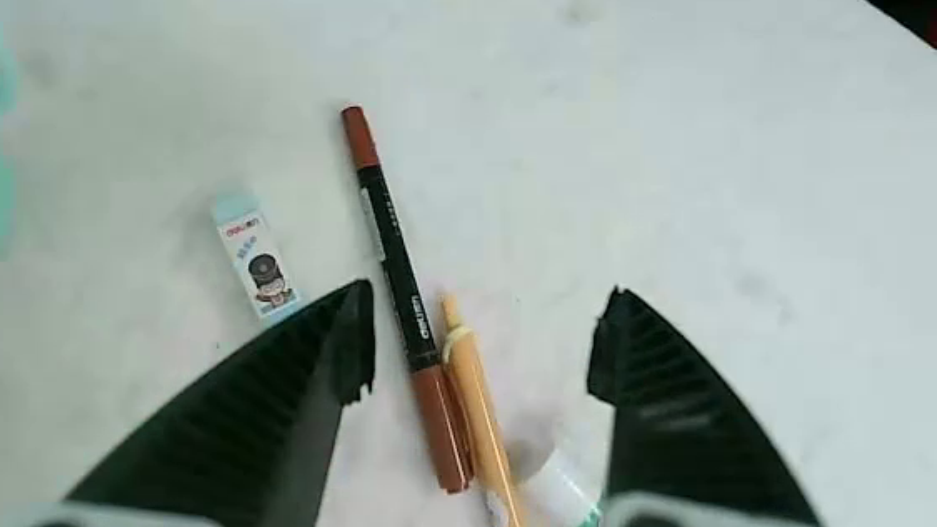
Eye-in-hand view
### If a robot mixed up left and right and fetched what it thought was the left one of the brown cap seen at (442, 416) and the eraser in this image, which would it bring, the brown cap seen at (442, 416) or the eraser?
the brown cap

### Which way, rightward or leftward in the camera's view, must the eraser be slid to knock into the brown cap seen at (442, 416)?
rightward

